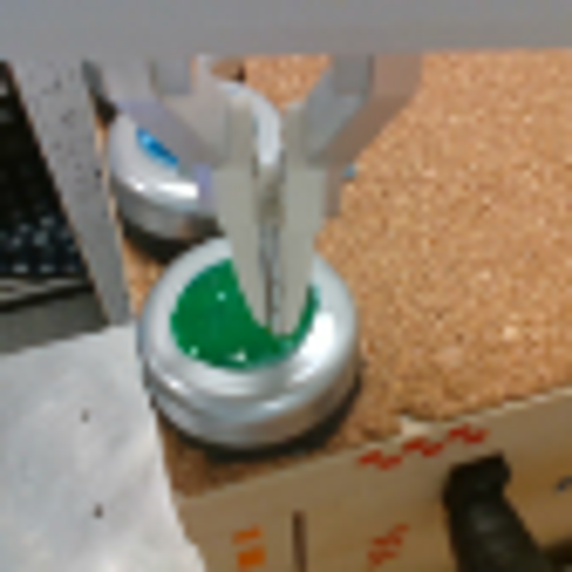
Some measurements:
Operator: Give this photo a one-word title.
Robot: Buttons
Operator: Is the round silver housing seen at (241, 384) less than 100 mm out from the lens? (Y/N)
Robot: N
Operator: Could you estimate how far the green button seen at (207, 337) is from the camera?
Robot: 208 mm
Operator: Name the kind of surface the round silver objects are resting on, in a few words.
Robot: A speckled, cork-like brown surface
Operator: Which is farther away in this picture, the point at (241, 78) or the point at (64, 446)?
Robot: the point at (64, 446)
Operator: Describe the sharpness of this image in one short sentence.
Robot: The image is blurry and low in resolution.
